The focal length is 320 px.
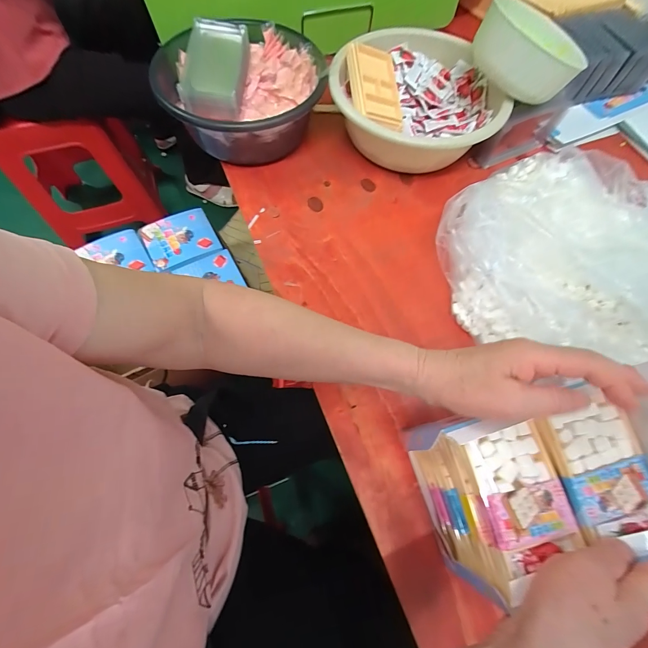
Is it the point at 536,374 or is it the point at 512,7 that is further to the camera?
the point at 512,7

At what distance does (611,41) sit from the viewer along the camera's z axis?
0.556m

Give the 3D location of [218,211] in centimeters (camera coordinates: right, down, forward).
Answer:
(-46.2, -49.1, 142.0)

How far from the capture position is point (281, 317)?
0.290 m

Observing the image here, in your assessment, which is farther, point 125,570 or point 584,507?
point 584,507

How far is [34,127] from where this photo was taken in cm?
85.3

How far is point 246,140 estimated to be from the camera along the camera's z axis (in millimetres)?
490

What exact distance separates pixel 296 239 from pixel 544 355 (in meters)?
0.371

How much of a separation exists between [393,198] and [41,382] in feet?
1.704

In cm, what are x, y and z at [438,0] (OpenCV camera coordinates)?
(23.1, -65.5, 65.8)

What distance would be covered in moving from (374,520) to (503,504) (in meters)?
0.155

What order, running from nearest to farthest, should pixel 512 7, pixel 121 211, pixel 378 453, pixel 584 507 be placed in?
pixel 584 507 < pixel 378 453 < pixel 512 7 < pixel 121 211

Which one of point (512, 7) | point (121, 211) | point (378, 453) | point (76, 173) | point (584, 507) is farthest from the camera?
point (76, 173)

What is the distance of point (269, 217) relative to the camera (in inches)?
20.55

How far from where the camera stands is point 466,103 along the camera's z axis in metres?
0.565

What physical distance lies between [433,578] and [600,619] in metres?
0.167

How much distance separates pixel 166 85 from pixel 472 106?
0.507 metres

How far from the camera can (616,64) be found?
580 mm

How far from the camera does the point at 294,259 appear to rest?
0.491 meters

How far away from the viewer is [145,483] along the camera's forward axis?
0.238 metres

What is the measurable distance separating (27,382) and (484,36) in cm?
71.3

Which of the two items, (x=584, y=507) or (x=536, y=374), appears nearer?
(x=536, y=374)

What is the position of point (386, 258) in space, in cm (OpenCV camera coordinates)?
(9.4, -9.9, 48.8)
